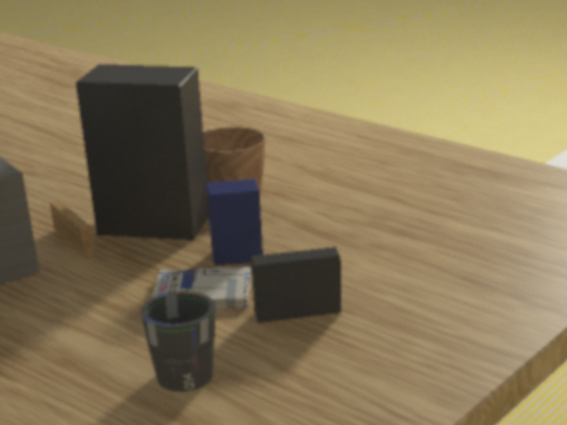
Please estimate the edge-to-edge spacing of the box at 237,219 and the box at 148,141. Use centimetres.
2.8 centimeters
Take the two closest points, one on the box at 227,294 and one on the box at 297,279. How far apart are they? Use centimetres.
0.8 centimeters
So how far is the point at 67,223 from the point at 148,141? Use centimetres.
9.6 centimeters
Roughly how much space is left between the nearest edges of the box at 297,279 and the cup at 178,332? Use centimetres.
5.6 centimeters
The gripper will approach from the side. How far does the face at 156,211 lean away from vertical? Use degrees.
0°
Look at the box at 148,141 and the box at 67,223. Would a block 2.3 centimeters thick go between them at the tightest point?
no
